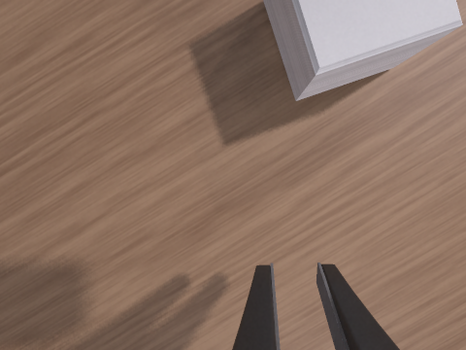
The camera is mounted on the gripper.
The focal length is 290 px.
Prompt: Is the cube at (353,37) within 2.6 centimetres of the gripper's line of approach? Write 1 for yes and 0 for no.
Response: 0

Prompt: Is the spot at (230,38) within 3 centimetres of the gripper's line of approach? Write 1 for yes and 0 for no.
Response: 0

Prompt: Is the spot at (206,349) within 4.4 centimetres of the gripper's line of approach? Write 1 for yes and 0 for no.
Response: 0

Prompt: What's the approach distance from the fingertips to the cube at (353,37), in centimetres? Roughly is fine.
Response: That'd be 2 centimetres.

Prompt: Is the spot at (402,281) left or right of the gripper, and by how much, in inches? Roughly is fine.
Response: Best guess: 2 inches to the right.

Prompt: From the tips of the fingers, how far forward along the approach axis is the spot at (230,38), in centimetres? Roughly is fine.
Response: About 7 centimetres, forward only.

